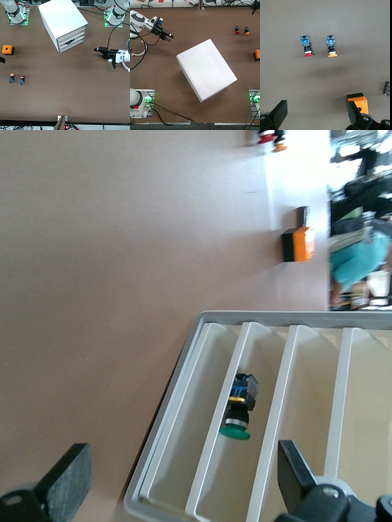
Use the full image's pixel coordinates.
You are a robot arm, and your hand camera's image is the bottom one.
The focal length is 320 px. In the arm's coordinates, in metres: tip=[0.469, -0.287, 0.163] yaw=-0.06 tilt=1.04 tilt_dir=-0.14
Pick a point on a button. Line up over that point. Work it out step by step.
Button: at (238, 408)
Spot straight below the gripper: (6, 393)
Offset right in the image ≈ 0.212 m
Offset up in the image ≈ -0.072 m
Image right, in the arm's axes = (cos(yaw), sin(yaw)) = (cos(-0.06), sin(-0.06)) = (0.998, -0.060)
Image up, in the arm's axes = (-sin(yaw), cos(yaw)) = (0.060, 0.998)
Move = offset right * image right + offset up * image up = 0.212 * (0.998, -0.060) + (-0.072) * (0.060, 0.998) = (0.207, -0.085) m
Target = tip + move = (0.469, -0.287) + (0.207, -0.085) = (0.676, -0.372) m
Distance to move = sqrt(0.207^2 + (-0.085)^2) = 0.224 m
Lined up to begin with (within 0.02 m)? 0.224 >= 0.02, so no
